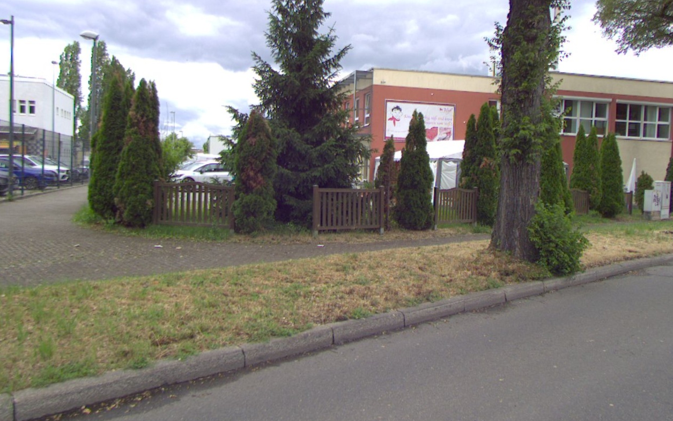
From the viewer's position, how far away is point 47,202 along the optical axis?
56.8 feet

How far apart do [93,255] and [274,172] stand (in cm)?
461

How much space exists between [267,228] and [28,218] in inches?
248

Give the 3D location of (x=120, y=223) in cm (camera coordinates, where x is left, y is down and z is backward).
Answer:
(502, 31, -1215)

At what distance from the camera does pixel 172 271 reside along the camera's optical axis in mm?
7498

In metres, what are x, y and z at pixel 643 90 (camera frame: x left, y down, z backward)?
(-16.90, -6.38, -30.08)

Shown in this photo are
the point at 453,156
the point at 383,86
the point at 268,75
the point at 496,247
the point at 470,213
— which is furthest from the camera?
the point at 383,86

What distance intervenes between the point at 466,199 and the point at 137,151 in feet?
29.4

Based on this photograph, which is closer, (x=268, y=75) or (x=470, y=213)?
(x=268, y=75)

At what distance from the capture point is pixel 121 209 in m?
11.9

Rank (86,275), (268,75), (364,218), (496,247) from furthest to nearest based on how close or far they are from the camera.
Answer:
(268,75), (364,218), (496,247), (86,275)

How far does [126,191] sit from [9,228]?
102 inches

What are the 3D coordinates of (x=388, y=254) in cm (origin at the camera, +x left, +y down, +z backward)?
(-84, 68, -872)

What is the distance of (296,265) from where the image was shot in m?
7.66

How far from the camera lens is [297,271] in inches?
281

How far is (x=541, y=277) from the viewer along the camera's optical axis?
26.6ft

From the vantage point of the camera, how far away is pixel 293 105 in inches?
541

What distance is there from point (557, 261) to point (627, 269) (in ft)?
8.42

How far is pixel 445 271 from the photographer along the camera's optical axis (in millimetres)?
7596

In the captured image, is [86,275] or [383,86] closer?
[86,275]

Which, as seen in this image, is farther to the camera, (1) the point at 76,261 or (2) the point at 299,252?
(2) the point at 299,252

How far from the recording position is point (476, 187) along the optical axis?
15.5 metres

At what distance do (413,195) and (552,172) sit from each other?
23.1ft
